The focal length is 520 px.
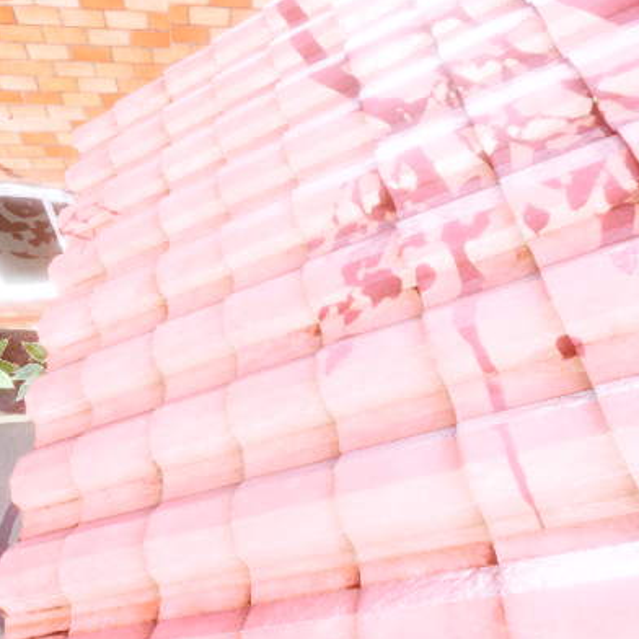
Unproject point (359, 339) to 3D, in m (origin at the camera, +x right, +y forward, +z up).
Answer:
(0.13, 1.82, -0.06)

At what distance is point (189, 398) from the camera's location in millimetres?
2104

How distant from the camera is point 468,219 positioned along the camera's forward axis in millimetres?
1769

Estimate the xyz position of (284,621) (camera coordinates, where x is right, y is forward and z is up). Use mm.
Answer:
(-107, 1619, -872)

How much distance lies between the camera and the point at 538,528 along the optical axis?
4.73 feet

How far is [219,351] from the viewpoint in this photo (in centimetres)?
216

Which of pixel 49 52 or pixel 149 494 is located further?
pixel 49 52

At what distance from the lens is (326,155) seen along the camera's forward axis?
7.51ft

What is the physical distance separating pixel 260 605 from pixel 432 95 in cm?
196

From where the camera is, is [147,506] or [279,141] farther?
[279,141]

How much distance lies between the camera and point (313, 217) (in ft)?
6.97

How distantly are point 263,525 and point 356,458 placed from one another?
37cm

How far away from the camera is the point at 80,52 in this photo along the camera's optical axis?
3.10 m

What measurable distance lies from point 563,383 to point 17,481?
227cm

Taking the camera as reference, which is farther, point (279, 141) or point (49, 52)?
point (49, 52)

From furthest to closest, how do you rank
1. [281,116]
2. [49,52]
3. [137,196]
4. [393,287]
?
[49,52], [137,196], [281,116], [393,287]

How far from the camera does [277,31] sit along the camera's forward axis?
9.33 feet

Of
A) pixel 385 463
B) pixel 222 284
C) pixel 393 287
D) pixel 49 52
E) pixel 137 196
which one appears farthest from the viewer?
pixel 49 52

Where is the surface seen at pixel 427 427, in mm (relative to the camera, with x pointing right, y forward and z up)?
(333, 1677, -327)

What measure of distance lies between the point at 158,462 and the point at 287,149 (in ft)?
4.72

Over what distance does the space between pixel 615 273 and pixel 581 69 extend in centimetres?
78

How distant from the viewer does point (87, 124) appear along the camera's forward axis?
11.2 ft

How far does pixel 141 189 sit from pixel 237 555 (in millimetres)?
1979
